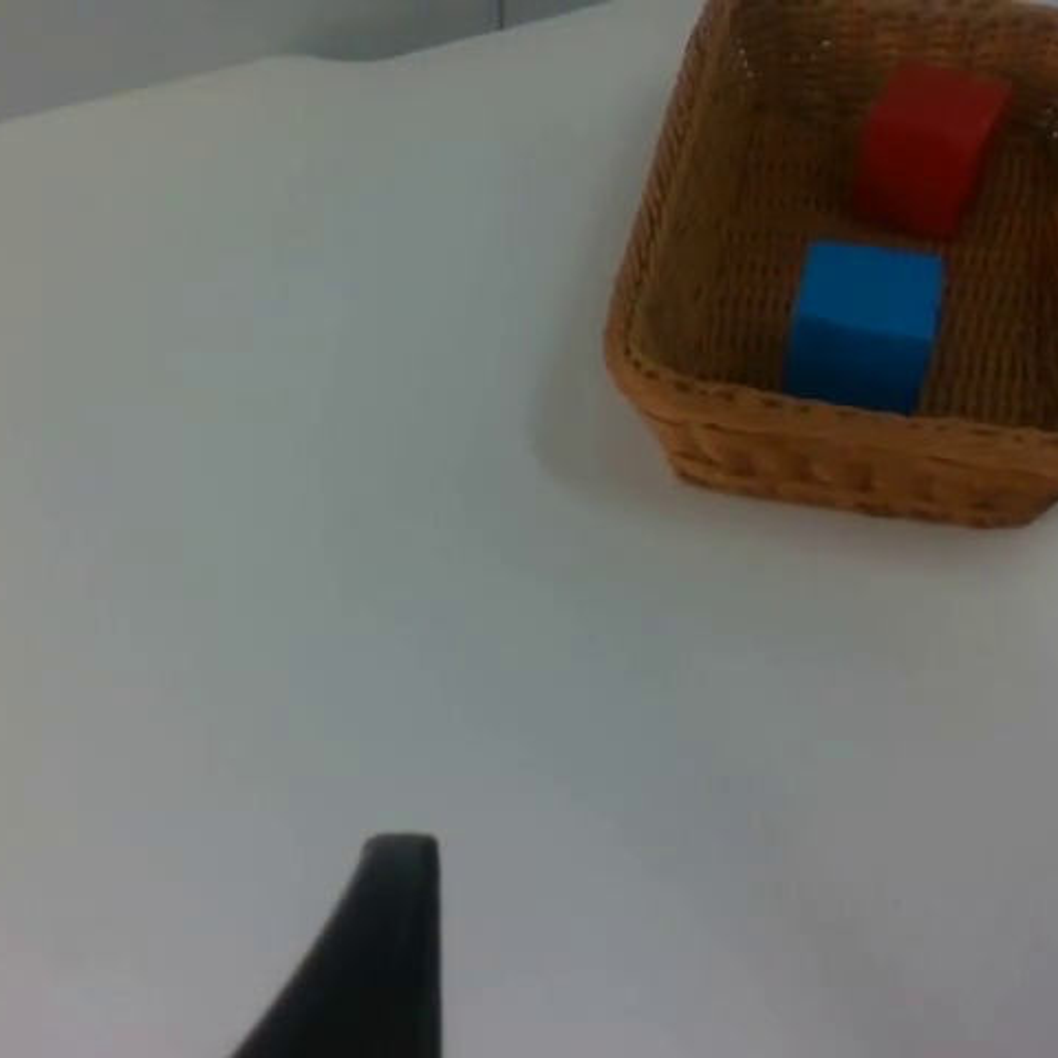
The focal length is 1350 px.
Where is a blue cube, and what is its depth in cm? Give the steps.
Position in the image: (867, 298)
Opposite edges: (793, 313), (935, 337)
Span in pixels = √((935 - 793)² + (337 - 313)²) = 144 px
Physical span ≈ 4.9 cm
Depth = focal length · physical span / span in pixels = 1350 · 4.9 / 144 = 45.9 cm
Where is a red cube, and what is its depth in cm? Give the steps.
Position in the image: (931, 122)
Opposite edges: (867, 123), (982, 168)
Span in pixels = √((982 - 867)² + (168 - 123)²) = 123 px
Physical span ≈ 5.0 cm
Depth = focal length · physical span / span in pixels = 1350 · 5.0 / 123 = 54.9 cm
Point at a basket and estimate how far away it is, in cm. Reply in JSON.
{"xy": [754, 133], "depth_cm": 64.3}
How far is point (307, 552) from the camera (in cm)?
51.1
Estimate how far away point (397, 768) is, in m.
0.449
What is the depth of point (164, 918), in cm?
41.9
